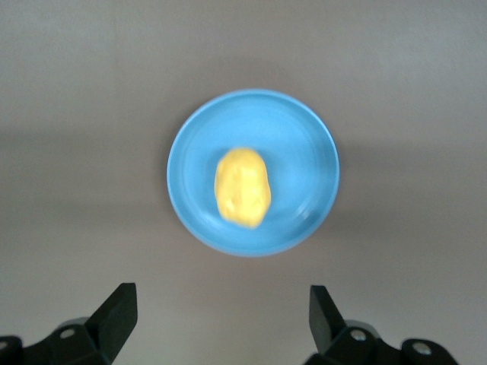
(1) Which would turn out longer in real life, the blue plate seen at (266, 121) or the bumpy yellow potato?
A) the bumpy yellow potato
B) the blue plate
Solution: B) the blue plate
(2) The bumpy yellow potato won't move. To reach it, does the blue plate seen at (266, 121) go up or down in the image?
A) down
B) up
Solution: A) down
